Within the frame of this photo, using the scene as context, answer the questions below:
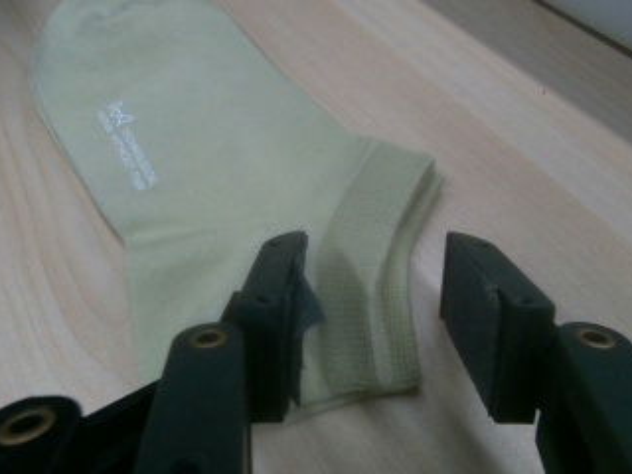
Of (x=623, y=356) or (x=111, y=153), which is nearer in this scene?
(x=623, y=356)

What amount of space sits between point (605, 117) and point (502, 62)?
0.040m

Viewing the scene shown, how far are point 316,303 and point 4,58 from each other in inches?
7.22

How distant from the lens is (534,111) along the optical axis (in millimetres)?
142

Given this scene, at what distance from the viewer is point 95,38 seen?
7.02 inches

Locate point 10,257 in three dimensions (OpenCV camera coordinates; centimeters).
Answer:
(-9.7, 0.7, 14.1)

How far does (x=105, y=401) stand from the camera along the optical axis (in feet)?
0.377

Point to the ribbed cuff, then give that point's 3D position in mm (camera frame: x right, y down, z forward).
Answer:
(376, 267), at (15, 7, 103)

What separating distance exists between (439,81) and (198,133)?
0.291 ft

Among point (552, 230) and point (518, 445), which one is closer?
point (518, 445)

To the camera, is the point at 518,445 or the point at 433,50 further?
the point at 433,50

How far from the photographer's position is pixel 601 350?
60mm

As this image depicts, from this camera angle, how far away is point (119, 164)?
152mm

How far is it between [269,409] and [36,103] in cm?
16.4

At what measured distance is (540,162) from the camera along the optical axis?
13.3 cm

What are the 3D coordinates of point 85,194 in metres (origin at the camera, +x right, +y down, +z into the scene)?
(-0.078, -0.014, 0.149)

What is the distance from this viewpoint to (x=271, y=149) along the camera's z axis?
0.486 ft

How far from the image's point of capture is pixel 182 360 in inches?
2.46
